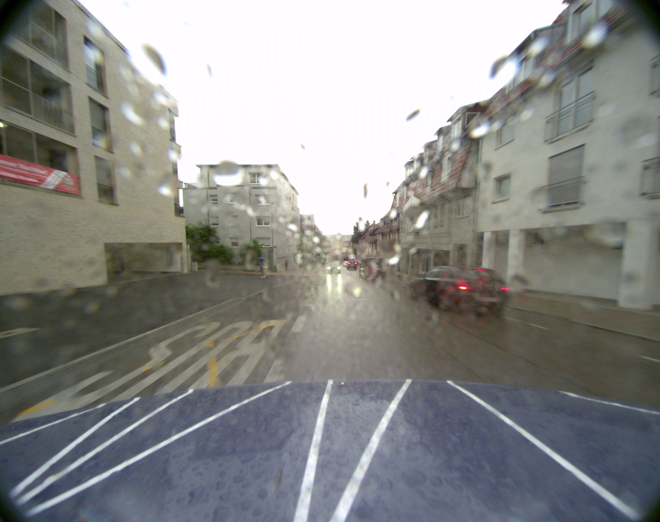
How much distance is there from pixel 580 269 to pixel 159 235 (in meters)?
23.9

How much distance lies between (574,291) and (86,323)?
17171mm

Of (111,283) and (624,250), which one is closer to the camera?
(624,250)

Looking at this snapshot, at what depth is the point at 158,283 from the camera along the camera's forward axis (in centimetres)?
1434

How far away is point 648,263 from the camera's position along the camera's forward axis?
6.52 m

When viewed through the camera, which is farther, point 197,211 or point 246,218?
point 197,211

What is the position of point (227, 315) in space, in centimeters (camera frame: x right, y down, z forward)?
(-348, 172, 773)

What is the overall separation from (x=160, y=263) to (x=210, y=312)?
15948 mm

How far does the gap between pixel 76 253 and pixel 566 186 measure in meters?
21.4

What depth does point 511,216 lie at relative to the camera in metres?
11.2

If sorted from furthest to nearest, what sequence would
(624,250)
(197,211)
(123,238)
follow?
(197,211)
(123,238)
(624,250)

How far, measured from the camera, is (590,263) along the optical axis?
929 cm

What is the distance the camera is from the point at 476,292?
18.6 ft

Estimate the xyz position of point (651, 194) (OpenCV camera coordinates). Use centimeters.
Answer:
(890, -193, 643)

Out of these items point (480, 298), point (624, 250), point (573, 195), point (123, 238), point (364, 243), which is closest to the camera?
point (480, 298)

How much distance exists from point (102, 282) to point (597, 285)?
22.9 metres

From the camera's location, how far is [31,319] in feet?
20.3

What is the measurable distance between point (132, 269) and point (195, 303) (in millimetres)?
15463

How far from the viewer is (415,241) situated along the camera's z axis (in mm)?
23696

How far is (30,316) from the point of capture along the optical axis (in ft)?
21.2

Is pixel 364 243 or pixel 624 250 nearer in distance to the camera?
pixel 624 250

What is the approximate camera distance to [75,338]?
494cm

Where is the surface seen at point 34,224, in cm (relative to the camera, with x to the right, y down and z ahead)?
(-1214, -160, 949)
